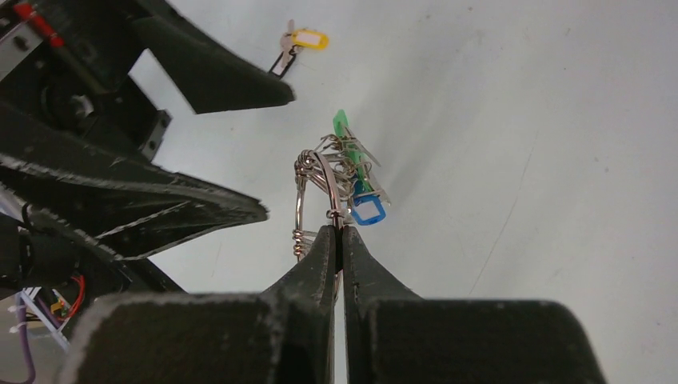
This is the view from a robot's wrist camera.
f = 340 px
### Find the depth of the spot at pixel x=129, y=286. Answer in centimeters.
That's 42.4 centimeters.

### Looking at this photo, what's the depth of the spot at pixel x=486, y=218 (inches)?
Depth: 13.4 inches.

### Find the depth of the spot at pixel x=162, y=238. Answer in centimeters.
It's roughly 17.8 centimeters from the lens.

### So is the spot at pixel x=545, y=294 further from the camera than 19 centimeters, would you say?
Yes

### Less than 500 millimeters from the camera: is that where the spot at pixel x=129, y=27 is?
Yes

